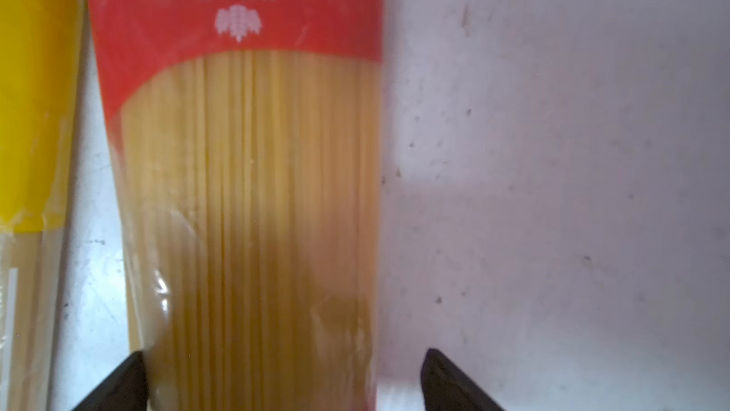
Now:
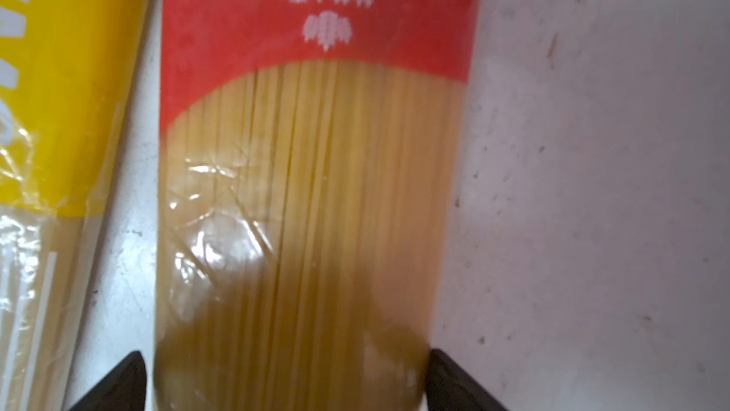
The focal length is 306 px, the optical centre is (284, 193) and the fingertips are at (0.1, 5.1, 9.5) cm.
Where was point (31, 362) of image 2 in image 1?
[4, 378]
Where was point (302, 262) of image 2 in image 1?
[242, 244]
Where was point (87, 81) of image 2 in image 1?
[28, 100]
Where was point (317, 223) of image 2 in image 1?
[251, 206]
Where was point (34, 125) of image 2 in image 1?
out of view
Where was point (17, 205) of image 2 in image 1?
out of view
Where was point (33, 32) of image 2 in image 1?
out of view
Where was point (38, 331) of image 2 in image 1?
[8, 347]
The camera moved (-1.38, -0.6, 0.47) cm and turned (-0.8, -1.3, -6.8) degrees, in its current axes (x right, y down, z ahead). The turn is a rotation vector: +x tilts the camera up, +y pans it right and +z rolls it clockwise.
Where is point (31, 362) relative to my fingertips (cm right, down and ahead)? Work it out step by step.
Match in image 1: (4, 378)
Lens distortion: small
With the camera's turn undone = (4, 378) rotated by (0.8, 1.3, 6.8) degrees = (0, 336)
Disparity in x = 0 - 31 = -31 px
Pixels from centre = 0 - 284 = -284 px
Depth = (focal length × move right - pixels from centre × move ahead) / disparity = (306 × (-1.38) - (-284) × 0.47) / (-31) = (-422.28 - (-133.48)) / (-31) = -288.8 / (-31) = 9.3 cm
Right of the camera ≈ -7.7 cm
Down from the camera ≈ 4.8 cm
Offset = (right, down, depth) - fingertips = (-7.7, 4.8, 9.3) - (0.1, 5.1, 9.5) = (-7.8, -0.3, -0.2) cm
Is that point where the fingertips would close? no
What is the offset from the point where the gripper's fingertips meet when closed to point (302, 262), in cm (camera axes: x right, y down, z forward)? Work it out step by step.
Match in image 1: (242, 244)
Lens distortion: small
With the camera's turn undone = (242, 244) rotated by (0.8, 1.3, 6.8) degrees = (244, 235)
Disparity in x = 244 - 302 = -58 px
Pixels from centre = 244 - 284 = -40 px
Depth = (focal length × move right - pixels from centre × move ahead) / disparity = (306 × (-1.38) - (-40) × 0.47) / (-58) = (-422.28 - (-18.8)) / (-58) = -403.48 / (-58) = 7.0 cm
Right of the camera = (x - centre x) × depth / focal length = (302 - 284) × 7.0 / 306 = 0.4 cm
Down from the camera = (y - centre y) × depth / focal length = (262 - 193) × 7.0 / 306 = 1.6 cm
Offset = (right, down, depth) - fingertips = (0.4, 1.6, 7.0) - (0.1, 5.1, 9.5) = (0.3, -3.5, -2.5) cm
Is that point where the fingertips would close? no
